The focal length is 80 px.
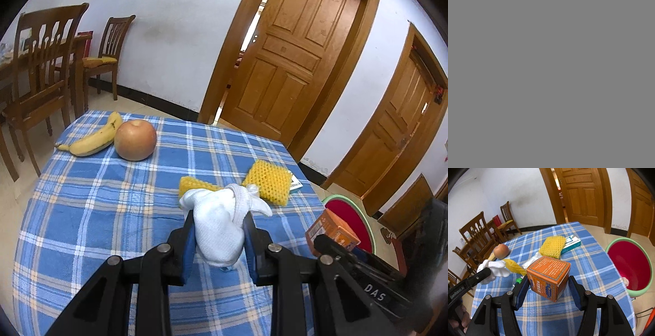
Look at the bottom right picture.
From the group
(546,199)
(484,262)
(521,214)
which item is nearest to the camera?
(484,262)

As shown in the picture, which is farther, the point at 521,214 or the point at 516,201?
the point at 521,214

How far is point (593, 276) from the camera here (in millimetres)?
172

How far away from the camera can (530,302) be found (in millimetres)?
168

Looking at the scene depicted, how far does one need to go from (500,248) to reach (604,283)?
38.8cm

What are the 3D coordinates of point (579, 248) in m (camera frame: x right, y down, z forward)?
(0.097, -0.026, 0.250)

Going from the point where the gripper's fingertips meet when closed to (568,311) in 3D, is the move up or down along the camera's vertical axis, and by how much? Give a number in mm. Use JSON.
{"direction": "down", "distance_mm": 76}

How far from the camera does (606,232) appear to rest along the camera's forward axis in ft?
3.52

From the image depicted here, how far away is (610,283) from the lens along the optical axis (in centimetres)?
14.1

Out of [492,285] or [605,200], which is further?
[605,200]

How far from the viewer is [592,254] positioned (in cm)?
21.8

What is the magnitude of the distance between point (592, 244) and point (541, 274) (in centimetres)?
22.6

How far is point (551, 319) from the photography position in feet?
0.42

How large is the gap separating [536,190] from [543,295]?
1.48 metres

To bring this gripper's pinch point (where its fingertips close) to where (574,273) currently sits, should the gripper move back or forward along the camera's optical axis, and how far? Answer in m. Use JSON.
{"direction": "forward", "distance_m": 0.064}

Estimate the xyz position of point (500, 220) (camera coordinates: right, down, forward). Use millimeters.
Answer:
(-1390, -1012, 1775)

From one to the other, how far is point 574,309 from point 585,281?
0.07 m

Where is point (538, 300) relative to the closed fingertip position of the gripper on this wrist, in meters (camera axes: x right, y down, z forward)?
(-0.027, 0.067, 0.038)

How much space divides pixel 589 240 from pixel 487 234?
50.44 inches

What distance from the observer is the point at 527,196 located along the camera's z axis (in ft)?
3.72

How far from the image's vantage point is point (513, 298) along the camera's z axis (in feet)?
0.22

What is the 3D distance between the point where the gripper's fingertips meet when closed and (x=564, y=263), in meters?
0.04

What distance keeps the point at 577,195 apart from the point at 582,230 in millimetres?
1277

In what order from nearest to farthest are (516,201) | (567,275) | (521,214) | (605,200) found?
1. (567,275)
2. (605,200)
3. (516,201)
4. (521,214)

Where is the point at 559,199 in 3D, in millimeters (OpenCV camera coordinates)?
(169, -995, 1147)

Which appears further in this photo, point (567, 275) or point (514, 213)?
point (514, 213)

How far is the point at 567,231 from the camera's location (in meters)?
0.34
